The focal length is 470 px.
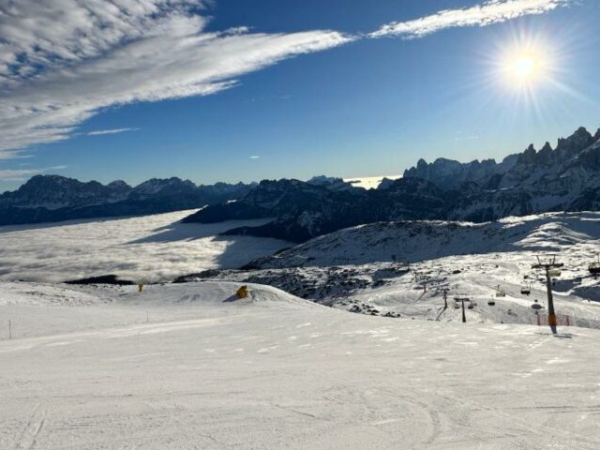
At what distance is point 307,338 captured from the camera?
82.2 ft

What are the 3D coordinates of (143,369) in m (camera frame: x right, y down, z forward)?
(-5.05, 4.85, 17.19)

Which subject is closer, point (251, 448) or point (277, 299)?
point (251, 448)

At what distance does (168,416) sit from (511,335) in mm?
20771

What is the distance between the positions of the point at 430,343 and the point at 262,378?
10153mm

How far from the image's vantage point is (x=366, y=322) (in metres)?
32.7

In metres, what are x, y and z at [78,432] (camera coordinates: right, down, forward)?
(-4.18, 4.02, 10.21)

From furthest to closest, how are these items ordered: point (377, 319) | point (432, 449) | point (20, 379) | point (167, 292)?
point (167, 292) → point (377, 319) → point (20, 379) → point (432, 449)

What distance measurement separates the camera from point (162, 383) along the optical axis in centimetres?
1456

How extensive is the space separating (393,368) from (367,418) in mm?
5683

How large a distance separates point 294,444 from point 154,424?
10.7 ft

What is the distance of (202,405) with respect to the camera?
11930 millimetres

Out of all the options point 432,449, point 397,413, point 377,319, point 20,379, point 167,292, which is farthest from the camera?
point 167,292

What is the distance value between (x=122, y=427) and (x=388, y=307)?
62.3 m

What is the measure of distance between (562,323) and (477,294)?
25435 millimetres

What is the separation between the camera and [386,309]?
6646cm

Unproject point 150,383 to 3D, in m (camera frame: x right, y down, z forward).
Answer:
(-4.10, 4.52, 14.60)

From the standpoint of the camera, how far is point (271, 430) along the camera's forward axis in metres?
9.87

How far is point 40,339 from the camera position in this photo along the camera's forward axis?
2788 centimetres

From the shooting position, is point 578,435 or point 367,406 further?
point 367,406

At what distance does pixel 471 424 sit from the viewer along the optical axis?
9724 millimetres

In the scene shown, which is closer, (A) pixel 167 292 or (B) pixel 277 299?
(B) pixel 277 299

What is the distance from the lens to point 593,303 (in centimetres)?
6243
